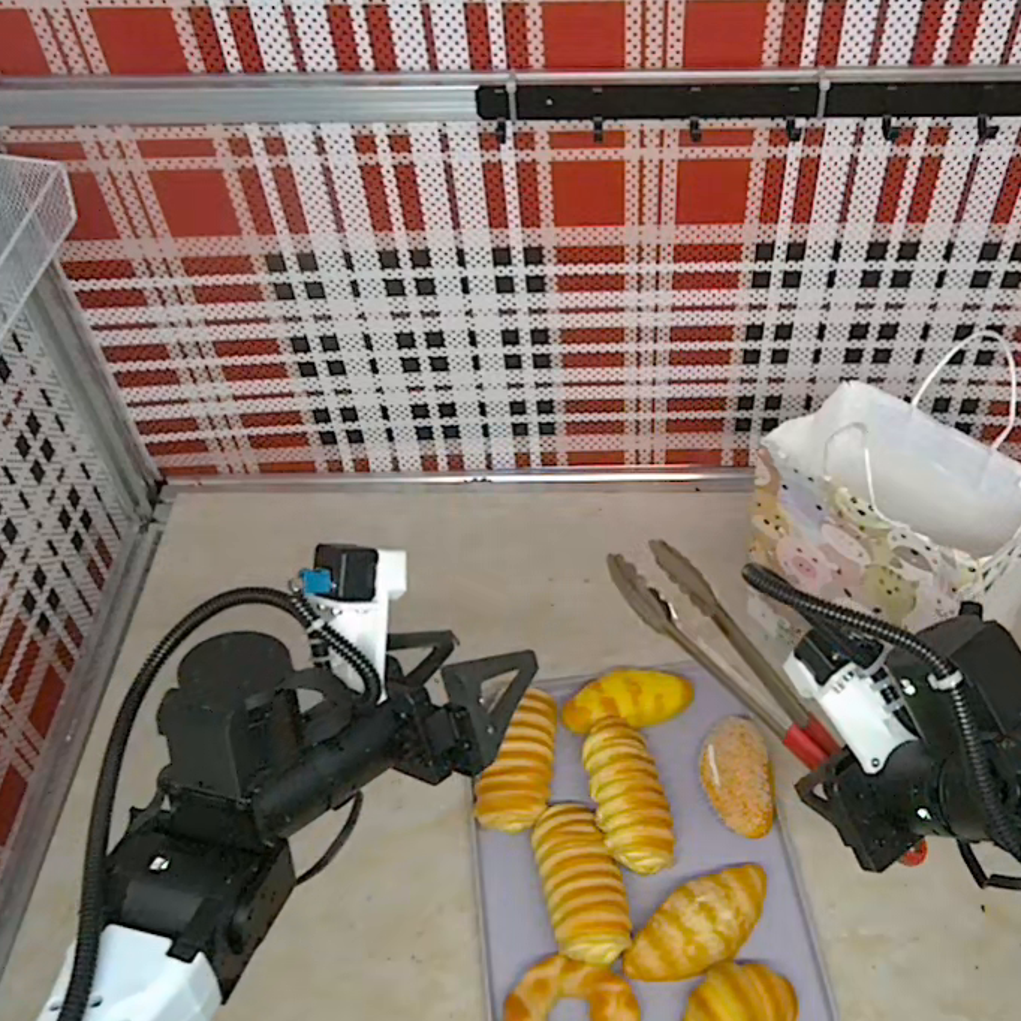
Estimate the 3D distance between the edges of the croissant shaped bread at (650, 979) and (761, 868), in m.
0.127
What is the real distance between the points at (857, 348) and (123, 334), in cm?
75.8
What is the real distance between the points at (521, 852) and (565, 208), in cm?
58.4
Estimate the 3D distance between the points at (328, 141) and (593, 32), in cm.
25.3
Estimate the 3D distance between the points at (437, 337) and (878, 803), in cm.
70.4
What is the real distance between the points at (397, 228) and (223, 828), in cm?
65.5
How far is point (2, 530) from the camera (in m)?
1.013
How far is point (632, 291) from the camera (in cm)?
110.4
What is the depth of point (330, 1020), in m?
0.859
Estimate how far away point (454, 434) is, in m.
1.250
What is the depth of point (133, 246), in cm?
103.7
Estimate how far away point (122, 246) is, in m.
1.035
